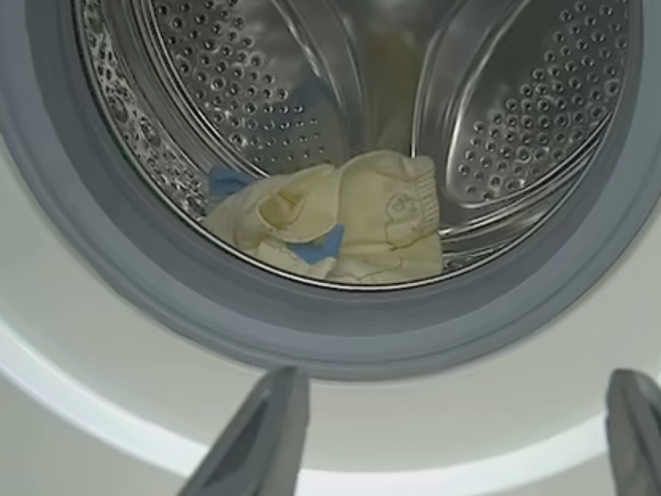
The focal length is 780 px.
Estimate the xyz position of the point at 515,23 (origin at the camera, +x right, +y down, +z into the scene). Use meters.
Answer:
(0.165, -0.197, 0.677)

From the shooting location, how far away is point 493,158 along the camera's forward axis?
2.409 feet

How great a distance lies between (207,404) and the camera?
0.459 m

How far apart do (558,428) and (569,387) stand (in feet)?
0.091

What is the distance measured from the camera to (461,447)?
447mm

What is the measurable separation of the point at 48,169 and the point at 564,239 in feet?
0.844

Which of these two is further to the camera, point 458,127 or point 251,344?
point 458,127

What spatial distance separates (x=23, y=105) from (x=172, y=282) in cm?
11.1

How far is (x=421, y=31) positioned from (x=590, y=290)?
14.74 inches

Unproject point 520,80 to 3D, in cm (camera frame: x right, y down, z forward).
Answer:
(17.5, -15.2, 69.9)

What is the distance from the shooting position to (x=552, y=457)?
42.7cm

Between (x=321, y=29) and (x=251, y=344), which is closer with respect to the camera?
(x=251, y=344)

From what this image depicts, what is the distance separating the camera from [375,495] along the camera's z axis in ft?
1.498

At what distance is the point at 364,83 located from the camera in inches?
28.52

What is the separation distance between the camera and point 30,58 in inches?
15.18

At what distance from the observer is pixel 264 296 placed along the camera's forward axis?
461mm

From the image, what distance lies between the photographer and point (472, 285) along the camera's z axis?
42.3 cm

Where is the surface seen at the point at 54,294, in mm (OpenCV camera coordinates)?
(-142, 26, 440)

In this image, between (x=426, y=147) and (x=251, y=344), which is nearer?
(x=251, y=344)

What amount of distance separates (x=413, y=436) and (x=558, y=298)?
0.123 m

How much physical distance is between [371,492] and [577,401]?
0.438 ft
